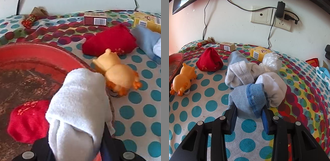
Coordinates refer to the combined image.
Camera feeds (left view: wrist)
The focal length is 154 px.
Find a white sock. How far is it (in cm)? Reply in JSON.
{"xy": [79, 114], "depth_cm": 9.4}
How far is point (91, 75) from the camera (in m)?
0.12
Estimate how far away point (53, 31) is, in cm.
38.1
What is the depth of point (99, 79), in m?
0.12
